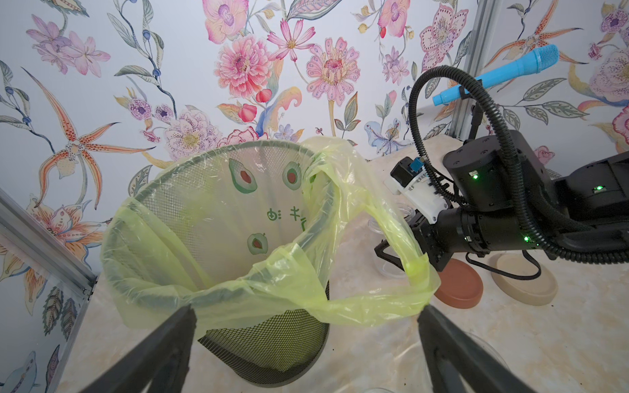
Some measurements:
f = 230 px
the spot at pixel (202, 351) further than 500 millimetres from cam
No.

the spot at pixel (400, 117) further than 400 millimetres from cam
Yes.

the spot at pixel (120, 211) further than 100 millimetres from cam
Yes.

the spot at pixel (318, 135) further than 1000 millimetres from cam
No.

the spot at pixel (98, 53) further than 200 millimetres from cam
Yes.

